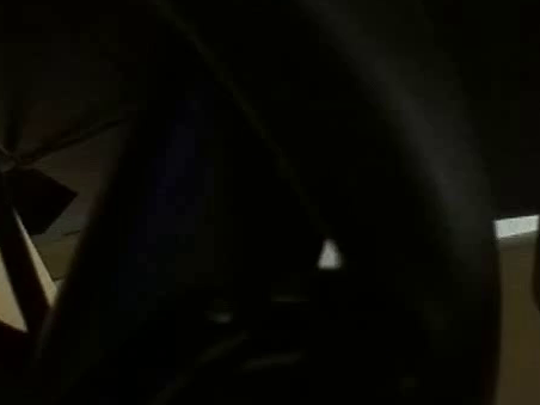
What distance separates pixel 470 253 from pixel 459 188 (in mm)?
10

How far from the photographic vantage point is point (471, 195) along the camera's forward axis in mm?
127

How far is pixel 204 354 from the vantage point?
110mm

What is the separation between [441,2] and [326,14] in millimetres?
168

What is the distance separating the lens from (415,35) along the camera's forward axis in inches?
4.86

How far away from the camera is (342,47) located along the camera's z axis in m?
0.116

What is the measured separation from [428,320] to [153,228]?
4.8 cm

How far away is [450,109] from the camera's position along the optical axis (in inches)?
4.94

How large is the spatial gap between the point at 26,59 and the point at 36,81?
0.016 m

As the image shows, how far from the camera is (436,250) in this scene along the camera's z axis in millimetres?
126

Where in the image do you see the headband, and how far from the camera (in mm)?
(311,18), 115 mm

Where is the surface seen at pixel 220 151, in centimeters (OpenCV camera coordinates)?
(-0.8, -0.9, 14.5)

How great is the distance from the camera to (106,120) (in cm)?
36.5

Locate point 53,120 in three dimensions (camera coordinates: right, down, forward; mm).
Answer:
(-90, -35, 370)

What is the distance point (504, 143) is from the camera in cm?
35.7
